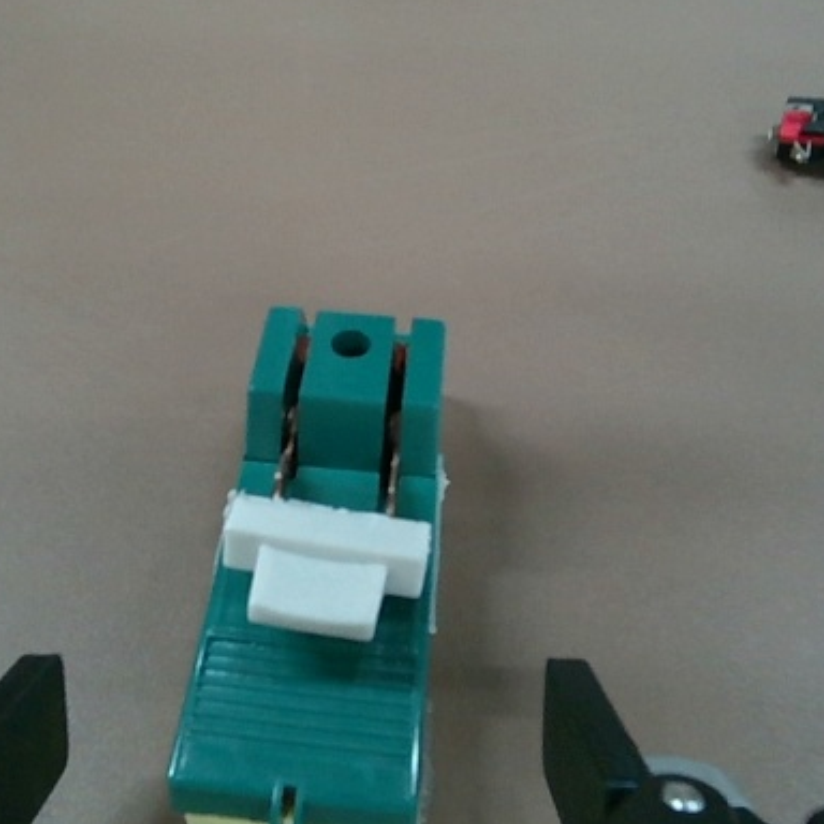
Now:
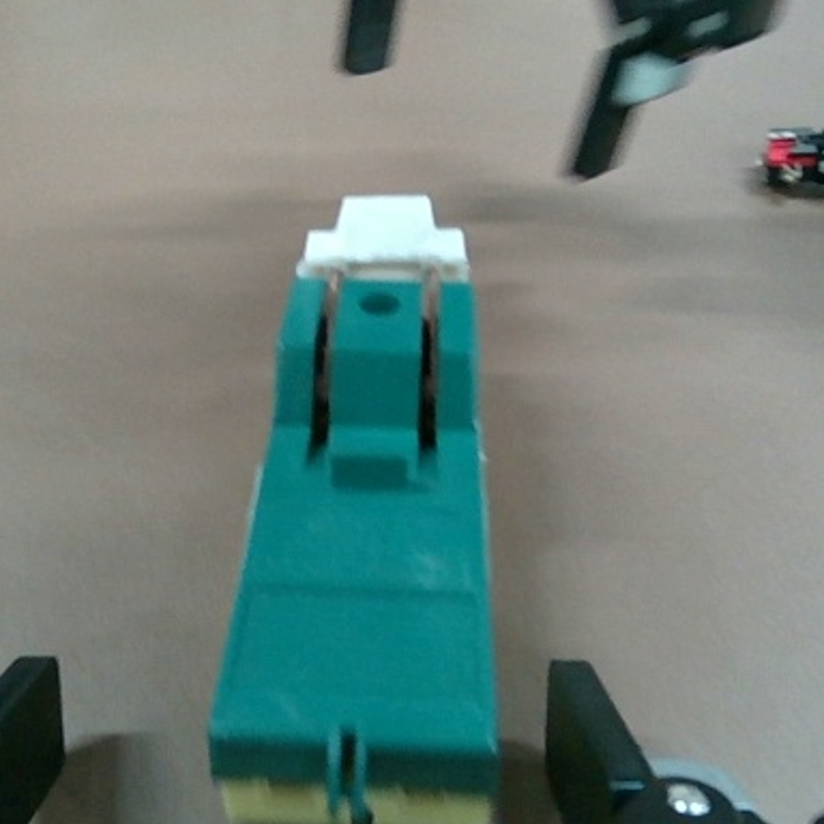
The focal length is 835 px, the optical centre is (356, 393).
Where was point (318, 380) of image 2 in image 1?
[288, 418]
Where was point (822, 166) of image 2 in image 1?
out of view
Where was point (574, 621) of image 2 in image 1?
[516, 647]
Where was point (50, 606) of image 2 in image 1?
[38, 608]
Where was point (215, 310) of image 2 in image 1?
[204, 287]
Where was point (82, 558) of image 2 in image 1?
[68, 560]
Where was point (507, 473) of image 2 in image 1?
[472, 487]
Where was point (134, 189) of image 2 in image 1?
[129, 137]
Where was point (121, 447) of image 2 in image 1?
[107, 441]
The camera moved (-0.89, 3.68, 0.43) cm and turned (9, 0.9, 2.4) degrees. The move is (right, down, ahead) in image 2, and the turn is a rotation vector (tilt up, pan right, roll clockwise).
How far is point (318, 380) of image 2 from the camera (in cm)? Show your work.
In image 1: (288, 418)
Lens distortion: small
Without the rotation = (288, 418) rotated by (-9, -0.9, -2.4) degrees = (277, 554)
Parallax in y = 554 - 380 = 174 px
Pixels from centre = 554 - 393 = 161 px
Depth = (focal length * move down - pixels from centre * move ahead) / parallax = (835 * 3.68 - 161 * 0.43) / 174 = (3072.8 - 69.23) / 174 = 3003.57 / 174 = 17.3 cm
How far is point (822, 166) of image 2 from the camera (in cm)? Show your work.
In image 1: out of view, so can't triangulate
Depth by eye ≈ 31.5 cm
